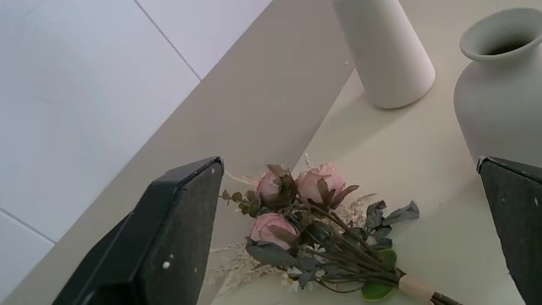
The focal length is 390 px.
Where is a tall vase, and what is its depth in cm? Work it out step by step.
Pixel: (396, 73)
Opposite edges: (352, 54), (410, 25)
Apparent size = sqrt((410 - 352)^2 + (54 - 25)^2) = 65 px
Real size: about 6.5 cm
Distance from the camera = focal length * real size / apparent size = 390 * 6.5 / 65 = 39.0 cm
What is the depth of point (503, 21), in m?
0.228
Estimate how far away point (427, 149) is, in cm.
36.5
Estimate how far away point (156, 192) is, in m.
0.075
